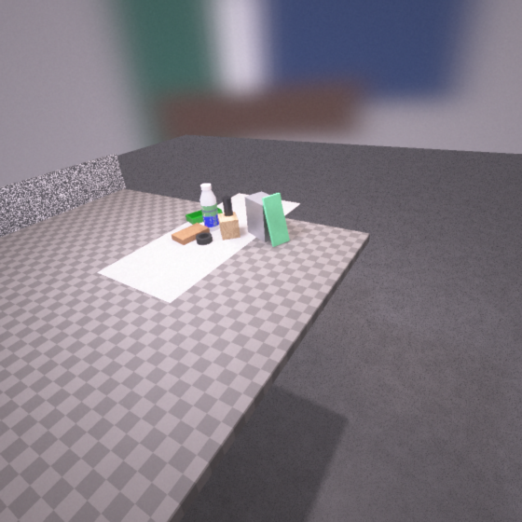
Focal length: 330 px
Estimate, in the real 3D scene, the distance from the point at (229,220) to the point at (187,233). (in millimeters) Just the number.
142
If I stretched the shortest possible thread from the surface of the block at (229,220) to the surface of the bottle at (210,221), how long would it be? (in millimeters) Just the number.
16
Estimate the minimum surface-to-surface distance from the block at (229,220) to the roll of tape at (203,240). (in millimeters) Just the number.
29
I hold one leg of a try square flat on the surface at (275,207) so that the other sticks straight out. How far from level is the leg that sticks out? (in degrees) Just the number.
16
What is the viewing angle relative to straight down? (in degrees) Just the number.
59
